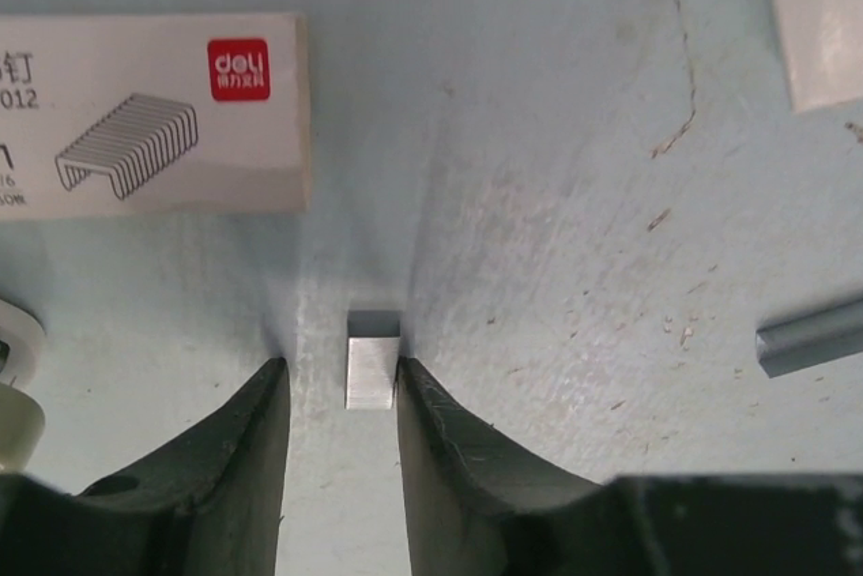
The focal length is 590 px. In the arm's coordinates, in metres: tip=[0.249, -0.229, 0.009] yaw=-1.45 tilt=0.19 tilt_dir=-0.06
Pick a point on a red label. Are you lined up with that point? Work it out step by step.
Red label: pixel (237, 56)
Spot straight below the gripper: (341, 365)
Gap right in the picture ~ -0.014 m
Gap up in the picture ~ 0.083 m
Picture right, in the arm's axes = (cos(yaw), sin(yaw)) = (cos(-1.45), sin(-1.45)) = (0.121, -0.993)
Picture up, in the arm's axes = (-sin(yaw), cos(yaw)) = (0.993, 0.121)
Move = gap right * picture right + gap up * picture up = -0.014 * (0.121, -0.993) + 0.083 * (0.993, 0.121) = (0.081, 0.024) m
New position = tip + move = (0.249, -0.229) + (0.081, 0.024) = (0.330, -0.205) m
Distance to move = sqrt(0.081**2 + 0.024**2) = 0.084 m
Lined up (within 0.02 m)? 0.084 >= 0.02, so no
